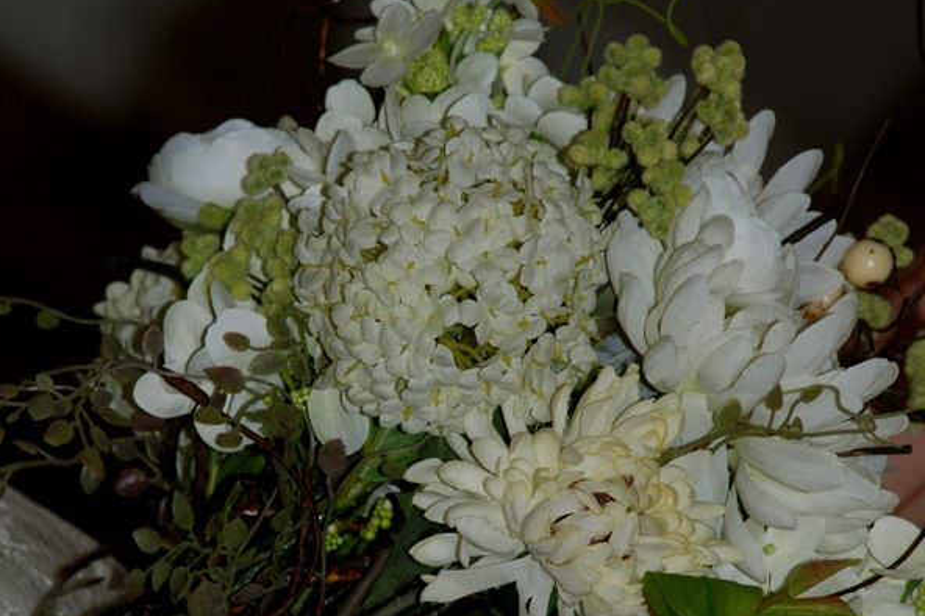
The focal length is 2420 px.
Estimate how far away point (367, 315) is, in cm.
71.0
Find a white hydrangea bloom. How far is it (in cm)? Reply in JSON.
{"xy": [450, 277], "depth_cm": 70.7}
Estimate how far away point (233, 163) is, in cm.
78.3
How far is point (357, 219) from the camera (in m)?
0.719
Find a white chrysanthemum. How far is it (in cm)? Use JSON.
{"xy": [575, 519], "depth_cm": 68.5}
